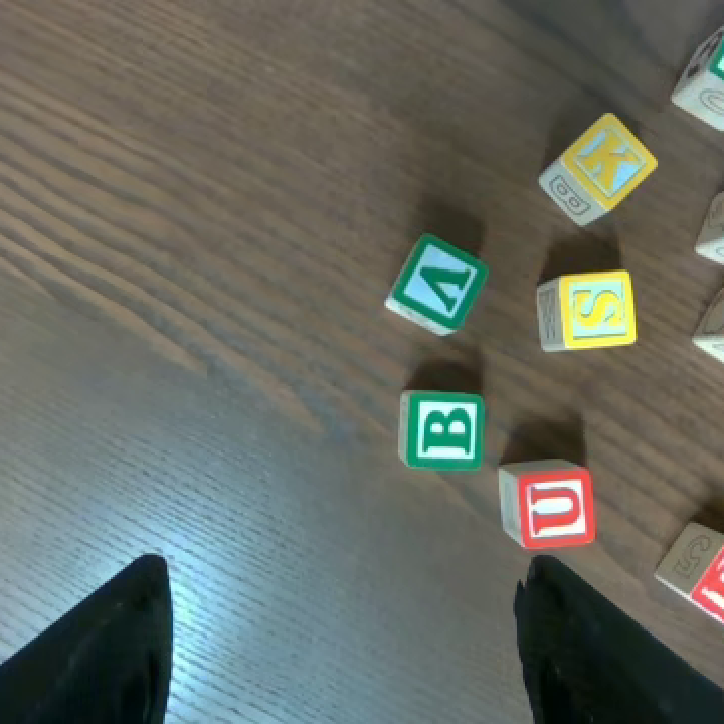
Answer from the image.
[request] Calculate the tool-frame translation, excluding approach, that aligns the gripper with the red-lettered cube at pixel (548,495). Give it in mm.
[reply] The sideways and vertical offset from the gripper's axis to the red-lettered cube at pixel (548,495) is 83 millimeters to the right and 90 millimeters down.
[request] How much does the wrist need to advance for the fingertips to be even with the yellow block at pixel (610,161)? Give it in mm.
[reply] About 203 millimeters.
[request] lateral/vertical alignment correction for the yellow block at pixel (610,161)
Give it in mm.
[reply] I'd say 110 millimeters to the right and 29 millimeters up.
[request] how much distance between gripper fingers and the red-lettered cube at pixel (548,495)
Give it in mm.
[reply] Approximately 186 millimeters.
